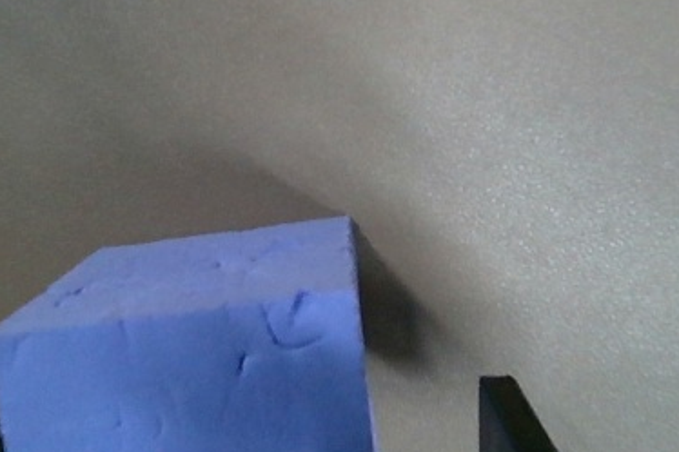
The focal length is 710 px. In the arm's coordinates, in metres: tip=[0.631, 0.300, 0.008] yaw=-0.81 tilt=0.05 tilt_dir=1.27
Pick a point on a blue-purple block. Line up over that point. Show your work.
Blue-purple block: pixel (184, 414)
Where the gripper would land: (273, 387)
Gap right in the image ~ -0.010 m
Gap up in the image ~ 0.019 m, ignoring height (the point only appears below the landing spot because of the viewpoint)
Image right, in the arm's axes = (cos(yaw), sin(yaw)) = (cos(-0.81), sin(-0.81)) = (0.689, -0.724)
Image up, in the arm's axes = (-sin(yaw), cos(yaw)) = (0.724, 0.689)
Move = gap right * image right + gap up * image up = -0.010 * (0.689, -0.724) + 0.019 * (0.724, 0.689) = (0.007, 0.020) m
Goal = tip + move = (0.631, 0.300) + (0.007, 0.020) = (0.638, 0.320) m
Length of the move = sqrt(0.007**2 + 0.020**2) = 0.021 m
Already lined up (within 0.02 m)? 0.021 >= 0.02, so no
